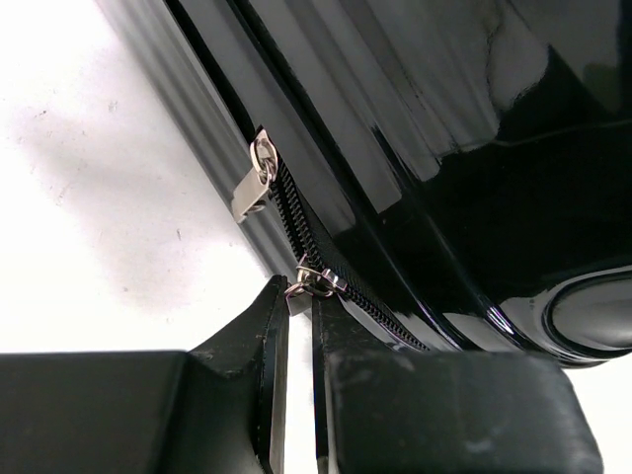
From where the picture was taken, point (x=18, y=214) is about 195 millimetres away.
Of point (x=177, y=162) and point (x=64, y=240), the camera is farther from point (x=177, y=162).
Measured from the camera, point (x=53, y=233) is 200 millimetres away.
The distance of point (x=177, y=162) from point (x=18, y=214) is about 85 millimetres.
From the look of it, point (x=214, y=301) is 223 millimetres from the camera.
Point (x=213, y=239) is at a depth of 231 millimetres.
The camera sees point (x=290, y=446) at a depth of 227 millimetres.
The actual distance between point (x=214, y=301) and point (x=290, y=446) is close to 98 millimetres.
